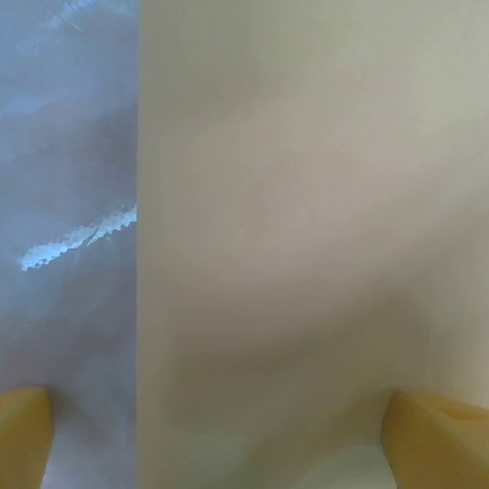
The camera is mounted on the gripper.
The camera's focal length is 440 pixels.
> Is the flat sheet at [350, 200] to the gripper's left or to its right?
Right
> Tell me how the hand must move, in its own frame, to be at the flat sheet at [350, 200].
Right 2.3 cm / up 4.4 cm / forward 0.9 cm
